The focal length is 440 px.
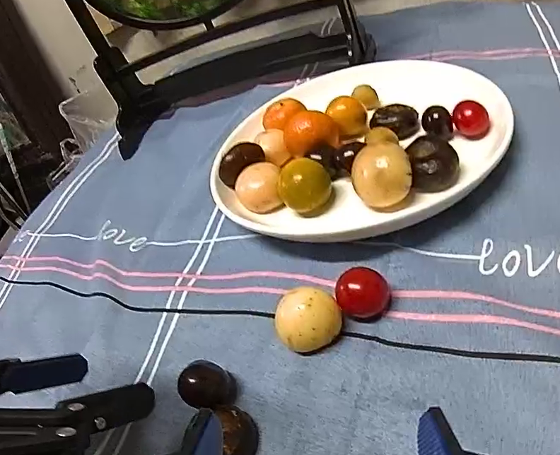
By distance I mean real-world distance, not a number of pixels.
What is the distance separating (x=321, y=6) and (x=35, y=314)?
18.00 inches

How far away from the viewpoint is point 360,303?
0.239 m

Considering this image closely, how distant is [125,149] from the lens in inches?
23.23

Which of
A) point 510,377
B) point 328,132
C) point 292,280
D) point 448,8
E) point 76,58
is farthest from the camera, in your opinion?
point 76,58

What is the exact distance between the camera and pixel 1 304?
0.449 meters

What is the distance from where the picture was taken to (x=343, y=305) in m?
0.243

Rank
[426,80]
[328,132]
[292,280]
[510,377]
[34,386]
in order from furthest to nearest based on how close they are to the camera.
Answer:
[426,80], [328,132], [292,280], [34,386], [510,377]

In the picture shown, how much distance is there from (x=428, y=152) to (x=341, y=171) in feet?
0.256

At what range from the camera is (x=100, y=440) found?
0.848ft

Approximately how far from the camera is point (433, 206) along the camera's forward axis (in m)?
0.251

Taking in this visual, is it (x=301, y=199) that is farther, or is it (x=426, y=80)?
(x=426, y=80)

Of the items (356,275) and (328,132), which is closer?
(356,275)

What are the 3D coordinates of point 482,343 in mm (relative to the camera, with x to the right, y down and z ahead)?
(107, 59, 206)

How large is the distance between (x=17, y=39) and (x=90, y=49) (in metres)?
0.310

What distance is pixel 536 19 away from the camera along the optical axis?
432 millimetres

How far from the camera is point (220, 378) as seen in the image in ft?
0.778

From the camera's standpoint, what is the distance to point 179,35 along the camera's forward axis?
4.202 ft

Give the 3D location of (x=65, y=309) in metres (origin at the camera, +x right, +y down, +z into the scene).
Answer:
(-0.210, 0.071, 0.380)

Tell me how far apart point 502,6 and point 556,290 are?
0.472 metres

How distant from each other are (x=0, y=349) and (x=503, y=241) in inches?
18.97

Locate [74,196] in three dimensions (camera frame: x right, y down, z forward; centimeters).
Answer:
(-28.7, -5.4, 56.1)

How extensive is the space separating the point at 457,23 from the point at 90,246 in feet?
1.707
